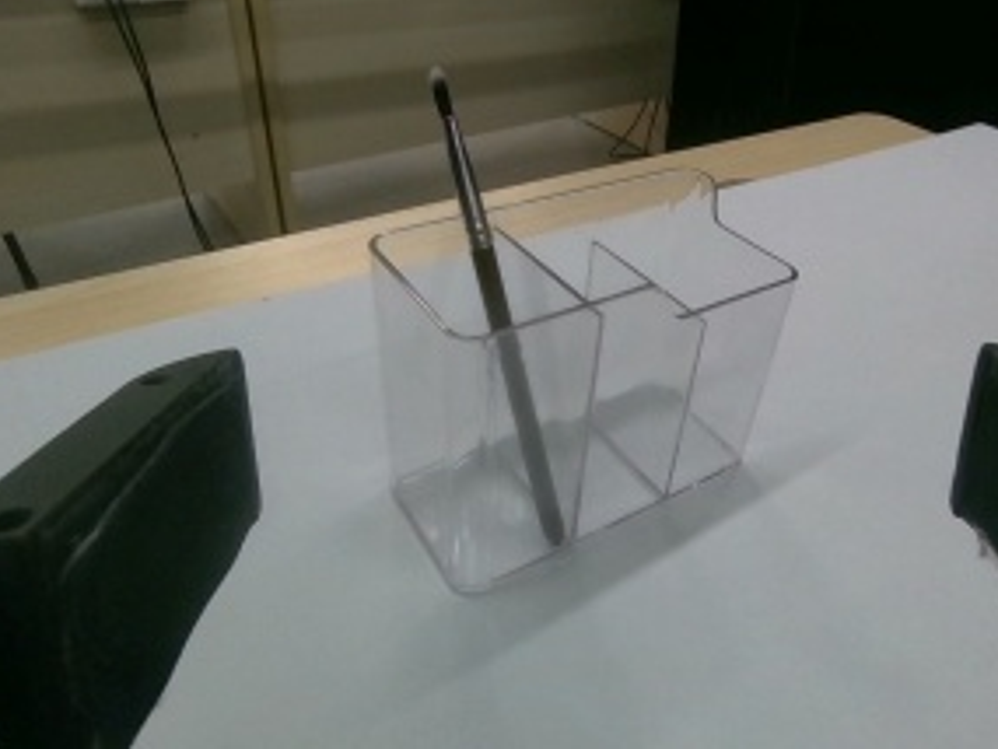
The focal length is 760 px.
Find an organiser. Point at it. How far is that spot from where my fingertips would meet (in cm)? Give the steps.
Where the fingertips would meet: at (595, 379), depth ≈ 11.4 cm
Organiser: at (649, 295), depth ≈ 20.8 cm
Forward = object depth - fingertip depth = 20.8 - 11.4 = 9.4 cm
Right of the fingertips ≈ 2.3 cm
Down from the fingertips ≈ -1.7 cm
Straight-line distance = sqrt(forward^2 + right^2 + down^2) = sqrt(9.4^2 + 2.3^2 + (-1.7)^2) = 9.8 cm
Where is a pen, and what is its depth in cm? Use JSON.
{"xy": [474, 218], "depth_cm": 23.2}
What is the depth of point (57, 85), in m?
1.170
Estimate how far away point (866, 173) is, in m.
0.539
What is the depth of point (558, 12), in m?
1.642
